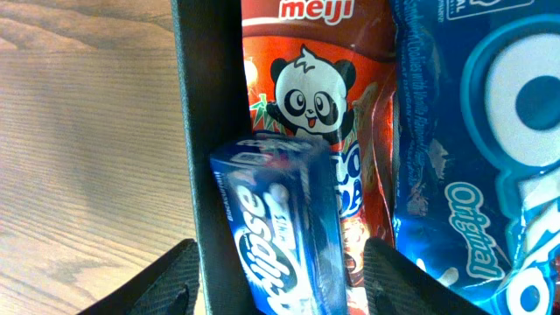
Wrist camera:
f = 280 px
Pixel column 535, row 101 lies at roughly 2.4 in from the camera.
Going straight from pixel column 474, row 134 to pixel column 535, row 101 covers 0.5 in.
As the crow flies, pixel column 435, row 163 to pixel column 372, row 59 is 1.4 in.
The distance between the lens and pixel column 36, row 301 is 12.6 in.
A string stretched from pixel column 525, row 223 to pixel column 34, row 94 would measure 11.9 in.
Looking through the camera, pixel column 372, row 59 is about 3.3 in away.
From where the picture was taken, pixel column 525, row 223 is about 2.8 in away.
